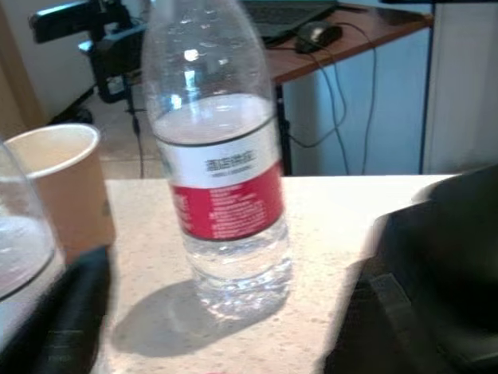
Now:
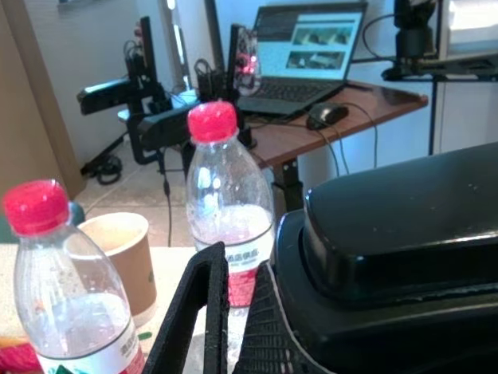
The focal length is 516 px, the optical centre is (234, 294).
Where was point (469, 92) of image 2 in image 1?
[473, 13]
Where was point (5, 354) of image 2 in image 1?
out of view
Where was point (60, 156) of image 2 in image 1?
[24, 107]
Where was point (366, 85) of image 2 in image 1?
[359, 7]
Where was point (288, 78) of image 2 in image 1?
[271, 1]
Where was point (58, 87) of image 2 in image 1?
[18, 30]
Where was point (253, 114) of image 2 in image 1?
hidden
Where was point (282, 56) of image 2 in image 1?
out of view
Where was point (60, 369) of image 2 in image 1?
out of view
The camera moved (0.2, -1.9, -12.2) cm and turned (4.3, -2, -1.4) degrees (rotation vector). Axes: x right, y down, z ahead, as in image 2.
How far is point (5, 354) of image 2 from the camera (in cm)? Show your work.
In image 1: out of view, so can't triangulate
Depth by eye ≈ 45.5 cm
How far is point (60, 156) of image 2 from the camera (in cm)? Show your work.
In image 1: (24, 107)
Lens distortion: small
Without the rotation = (24, 107) rotated by (-4.3, 2, 1.4) degrees = (53, 147)
Parallax in y = 147 - 156 = -9 px, too small to triangulate
Depth by eye ≈ 279.4 cm
